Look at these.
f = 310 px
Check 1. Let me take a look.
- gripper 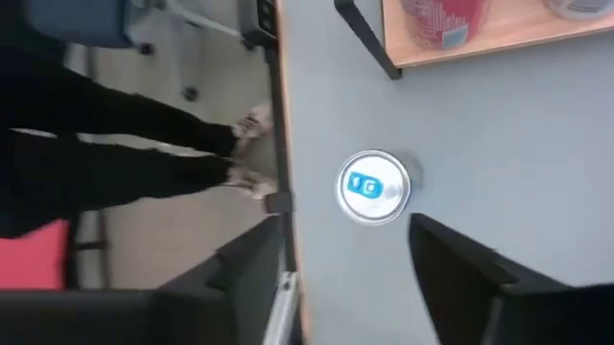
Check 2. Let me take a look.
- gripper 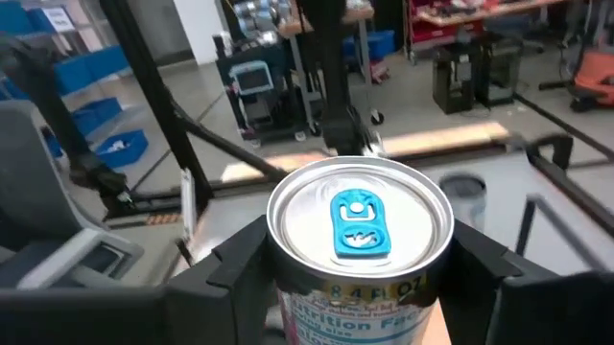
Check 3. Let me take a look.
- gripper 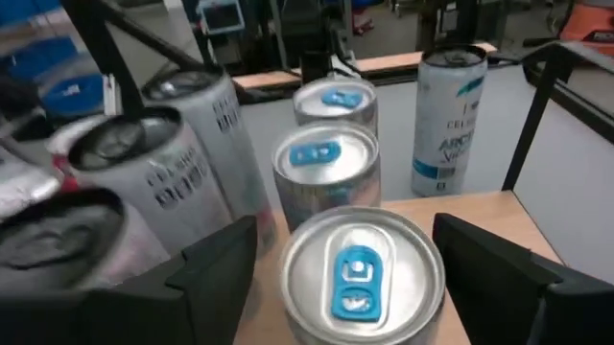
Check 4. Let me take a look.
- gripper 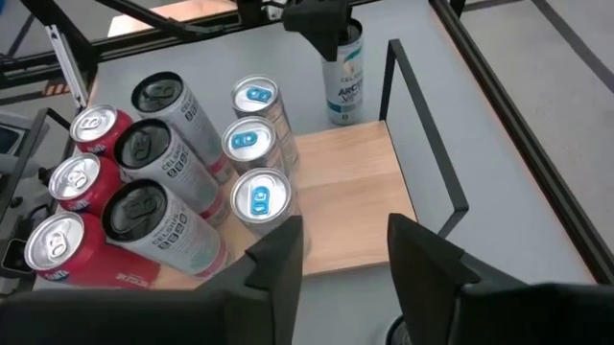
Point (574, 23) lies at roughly 1.70 metres from the camera.
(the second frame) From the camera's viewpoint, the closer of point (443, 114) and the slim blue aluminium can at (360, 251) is the slim blue aluminium can at (360, 251).
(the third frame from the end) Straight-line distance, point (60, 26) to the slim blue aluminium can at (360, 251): 4.17 metres.
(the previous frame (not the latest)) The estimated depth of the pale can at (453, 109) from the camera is 0.28 metres.
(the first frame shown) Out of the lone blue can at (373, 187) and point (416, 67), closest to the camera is the lone blue can at (373, 187).
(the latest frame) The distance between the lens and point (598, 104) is 1.42 metres.
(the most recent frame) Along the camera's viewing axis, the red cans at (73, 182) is 0.31 metres out.
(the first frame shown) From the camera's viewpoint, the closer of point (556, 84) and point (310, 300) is point (556, 84).
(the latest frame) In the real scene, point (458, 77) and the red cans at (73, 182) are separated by 0.57 metres, point to point.
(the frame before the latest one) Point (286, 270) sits 0.10 metres from the camera.
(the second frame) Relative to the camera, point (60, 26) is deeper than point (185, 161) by 2.38 metres.
